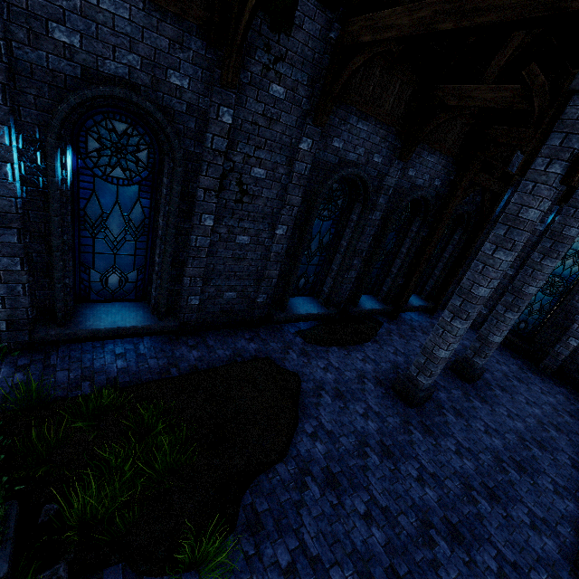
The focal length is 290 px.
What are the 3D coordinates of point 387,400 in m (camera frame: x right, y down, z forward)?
(2.43, 2.74, 7.16)

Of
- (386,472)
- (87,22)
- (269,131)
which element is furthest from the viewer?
(269,131)

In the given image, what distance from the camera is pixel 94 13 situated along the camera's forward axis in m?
3.84

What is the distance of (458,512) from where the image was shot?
5.07 metres

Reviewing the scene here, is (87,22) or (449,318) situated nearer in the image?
(87,22)

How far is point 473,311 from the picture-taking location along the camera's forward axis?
6152 millimetres

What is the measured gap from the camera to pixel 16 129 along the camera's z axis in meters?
4.02

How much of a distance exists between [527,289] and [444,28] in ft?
22.2

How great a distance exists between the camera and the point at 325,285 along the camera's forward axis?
30.0 ft

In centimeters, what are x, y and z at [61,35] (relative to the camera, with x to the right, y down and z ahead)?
(-299, -333, 379)

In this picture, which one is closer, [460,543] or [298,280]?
[460,543]

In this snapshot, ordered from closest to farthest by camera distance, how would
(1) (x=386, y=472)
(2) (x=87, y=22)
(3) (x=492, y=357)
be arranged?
(2) (x=87, y=22) → (1) (x=386, y=472) → (3) (x=492, y=357)

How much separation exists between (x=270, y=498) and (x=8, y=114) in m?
6.53

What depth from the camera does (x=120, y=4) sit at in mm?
3922

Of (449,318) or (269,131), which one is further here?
(449,318)

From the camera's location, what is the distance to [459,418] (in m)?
7.34

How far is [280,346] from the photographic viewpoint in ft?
25.7

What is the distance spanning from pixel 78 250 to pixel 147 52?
356cm

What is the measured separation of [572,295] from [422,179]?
24.6ft

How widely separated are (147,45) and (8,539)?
6270 millimetres

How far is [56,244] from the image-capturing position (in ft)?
15.4

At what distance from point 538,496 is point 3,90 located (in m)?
11.3

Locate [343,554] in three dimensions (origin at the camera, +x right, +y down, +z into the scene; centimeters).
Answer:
(75, 368, 402)
